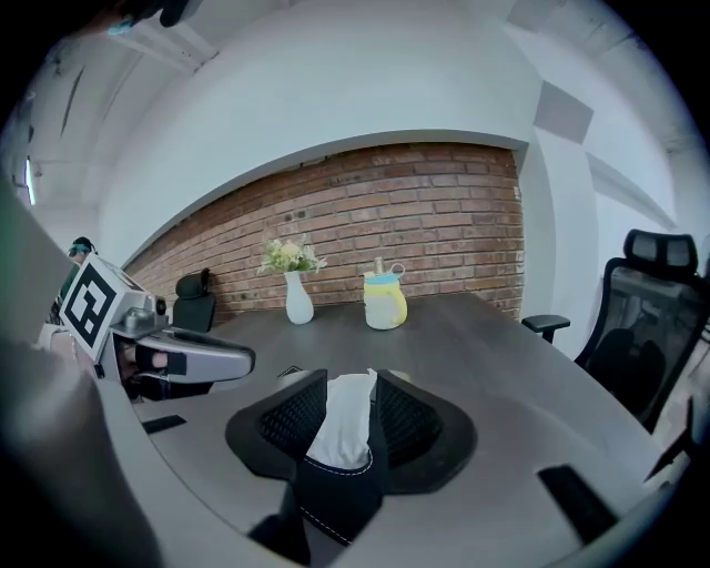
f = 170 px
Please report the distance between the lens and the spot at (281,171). Approx. 655 mm.
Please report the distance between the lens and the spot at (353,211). Approx. 684 mm.
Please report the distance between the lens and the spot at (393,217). Approx. 671 mm.
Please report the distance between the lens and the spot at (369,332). Approx. 495 mm.
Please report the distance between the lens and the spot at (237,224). Approx. 757 mm.
